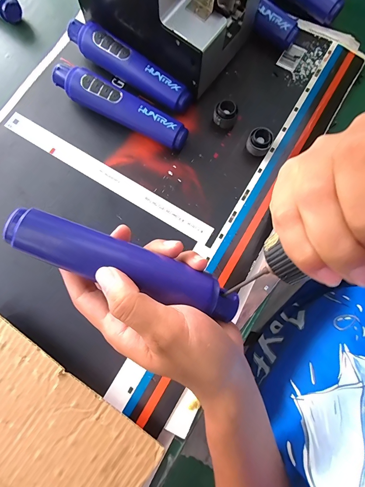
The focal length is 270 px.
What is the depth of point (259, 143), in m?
0.321
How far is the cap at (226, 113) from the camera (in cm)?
34.2
